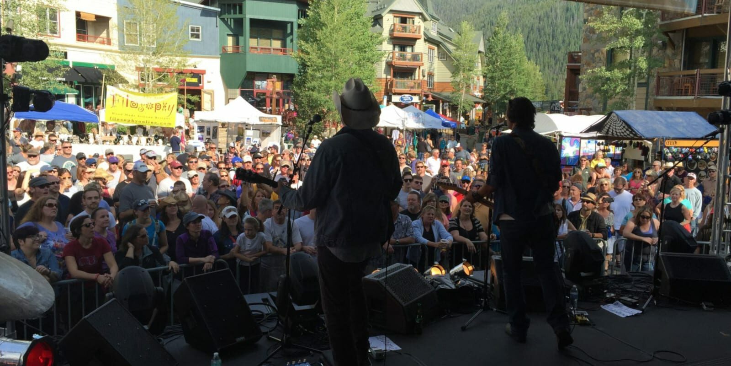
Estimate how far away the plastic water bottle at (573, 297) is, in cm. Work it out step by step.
Edges: (572, 284), (573, 309)
Physical span ~ 21.8 cm
Apparent span = sqrt((573 - 572)**2 + (309 - 284)**2) = 25 px
Focal length ~ 580 px
Depth = focal length * physical span / apparent span = 580 * 21.8 / 25 = 505.8 cm
